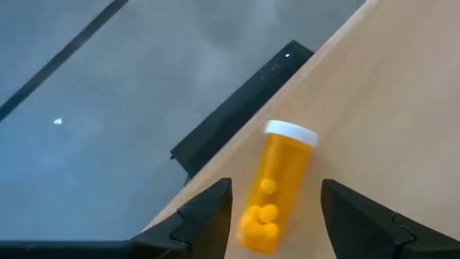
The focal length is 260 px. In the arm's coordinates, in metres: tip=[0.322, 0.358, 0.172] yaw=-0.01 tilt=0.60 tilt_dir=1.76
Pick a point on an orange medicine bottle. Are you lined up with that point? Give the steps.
Orange medicine bottle: at (272, 200)
Where the gripper would land if lowered straight down: (284, 195)
Error right in the picture ≈ -0.006 m
Error up in the picture ≈ -0.003 m
Picture right, in the arm's axes = (cos(yaw), sin(yaw)) = (cos(-0.01), sin(-0.01)) = (1.000, -0.010)
Picture up, in the arm's axes = (-sin(yaw), cos(yaw)) = (0.010, 1.000)
Move = error right × picture right + error up × picture up = -0.006 × (1.000, -0.010) + (-0.003) × (0.010, 1.000) = (-0.006, -0.003) m
New position = tip + move = (0.322, 0.358) + (-0.006, -0.003) = (0.316, 0.355) m
Distance to move = √((-0.006)² + (-0.003)²) = 0.007 m
Lined up (within 0.02 m)? 0.007 < 0.02, so yes
